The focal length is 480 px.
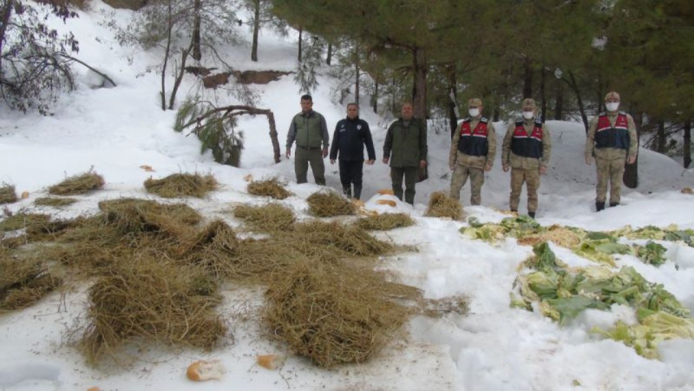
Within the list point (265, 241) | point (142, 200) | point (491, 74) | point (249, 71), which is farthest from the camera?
point (249, 71)

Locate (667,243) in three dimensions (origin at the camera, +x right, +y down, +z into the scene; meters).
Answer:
(2.77, 0.41, 4.19)

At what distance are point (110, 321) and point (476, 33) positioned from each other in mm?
7130

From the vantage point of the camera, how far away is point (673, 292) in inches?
132

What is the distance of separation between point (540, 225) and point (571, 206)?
113 inches

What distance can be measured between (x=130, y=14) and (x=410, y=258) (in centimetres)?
2126

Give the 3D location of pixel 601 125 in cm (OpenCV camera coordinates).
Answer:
(354, -98, 674)

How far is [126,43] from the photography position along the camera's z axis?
17922 millimetres

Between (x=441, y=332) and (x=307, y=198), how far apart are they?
3.19 metres

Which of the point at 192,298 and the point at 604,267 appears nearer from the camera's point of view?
the point at 192,298

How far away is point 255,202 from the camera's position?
5.50 meters

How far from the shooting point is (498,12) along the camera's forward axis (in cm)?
762

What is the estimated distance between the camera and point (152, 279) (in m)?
2.70

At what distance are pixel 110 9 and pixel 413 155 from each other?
18.6 m

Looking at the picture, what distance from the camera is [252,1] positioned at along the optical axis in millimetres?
17984

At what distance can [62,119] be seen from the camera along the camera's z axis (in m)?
12.2

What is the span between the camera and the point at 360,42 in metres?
8.21

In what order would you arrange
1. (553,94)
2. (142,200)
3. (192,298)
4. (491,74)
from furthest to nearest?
1. (553,94)
2. (491,74)
3. (142,200)
4. (192,298)

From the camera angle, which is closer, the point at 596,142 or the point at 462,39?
the point at 596,142

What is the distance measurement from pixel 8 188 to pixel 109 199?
0.99m

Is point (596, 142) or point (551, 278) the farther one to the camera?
point (596, 142)

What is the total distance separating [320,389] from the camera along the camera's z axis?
87.2 inches

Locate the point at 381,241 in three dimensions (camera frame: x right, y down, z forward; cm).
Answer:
(30, 40, 420)
